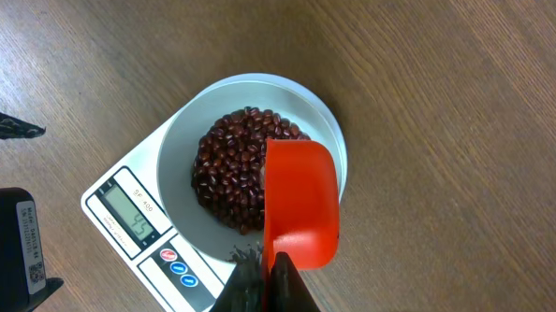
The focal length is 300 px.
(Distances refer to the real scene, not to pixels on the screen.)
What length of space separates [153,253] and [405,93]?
268mm

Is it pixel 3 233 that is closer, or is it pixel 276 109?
pixel 3 233

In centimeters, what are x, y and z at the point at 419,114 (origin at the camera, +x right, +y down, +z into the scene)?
(12.9, -3.8, 27.9)

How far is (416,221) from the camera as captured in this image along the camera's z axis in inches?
11.12

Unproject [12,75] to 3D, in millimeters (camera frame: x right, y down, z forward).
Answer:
(-249, -76, 276)

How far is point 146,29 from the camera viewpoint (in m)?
0.28

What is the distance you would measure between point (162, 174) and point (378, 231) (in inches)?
7.78

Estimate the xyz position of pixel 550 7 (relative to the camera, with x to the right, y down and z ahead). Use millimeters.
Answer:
(244, -133, 277)

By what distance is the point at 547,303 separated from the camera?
0.938ft

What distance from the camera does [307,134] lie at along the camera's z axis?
0.769 feet

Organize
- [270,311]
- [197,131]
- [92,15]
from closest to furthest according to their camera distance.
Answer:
[270,311], [197,131], [92,15]

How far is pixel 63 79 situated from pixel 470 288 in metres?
0.43

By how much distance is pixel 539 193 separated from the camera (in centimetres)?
28.3

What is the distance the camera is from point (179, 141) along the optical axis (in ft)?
0.69

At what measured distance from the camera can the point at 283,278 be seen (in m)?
0.07

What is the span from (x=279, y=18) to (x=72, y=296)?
32.8cm

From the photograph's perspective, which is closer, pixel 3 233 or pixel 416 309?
pixel 3 233

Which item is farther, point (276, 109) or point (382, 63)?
point (382, 63)

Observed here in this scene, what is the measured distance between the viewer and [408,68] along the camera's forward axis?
0.912ft

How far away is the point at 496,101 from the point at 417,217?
0.13m

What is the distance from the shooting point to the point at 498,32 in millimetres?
277

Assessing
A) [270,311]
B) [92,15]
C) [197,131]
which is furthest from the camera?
[92,15]

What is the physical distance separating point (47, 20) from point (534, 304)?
0.52 meters
